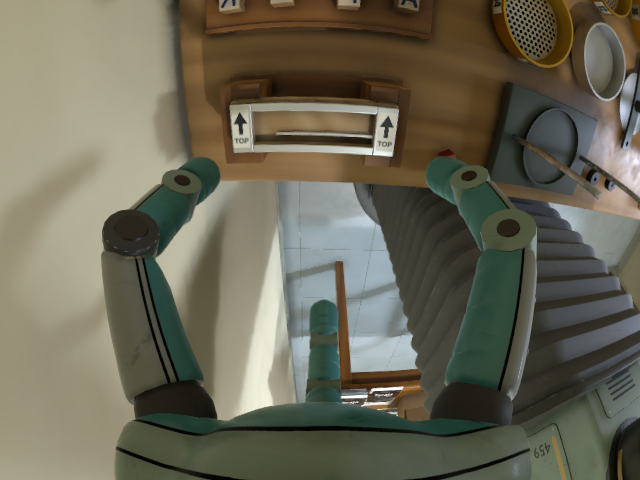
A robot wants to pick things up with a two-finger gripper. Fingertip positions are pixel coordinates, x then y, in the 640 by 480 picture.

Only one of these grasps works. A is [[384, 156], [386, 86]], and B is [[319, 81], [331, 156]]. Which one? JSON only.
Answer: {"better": "B", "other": "off_balance"}

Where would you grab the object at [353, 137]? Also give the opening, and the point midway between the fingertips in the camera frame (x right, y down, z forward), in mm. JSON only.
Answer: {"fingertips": [[313, 152], [315, 85]], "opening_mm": 70, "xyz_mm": [-6, -116, 250]}

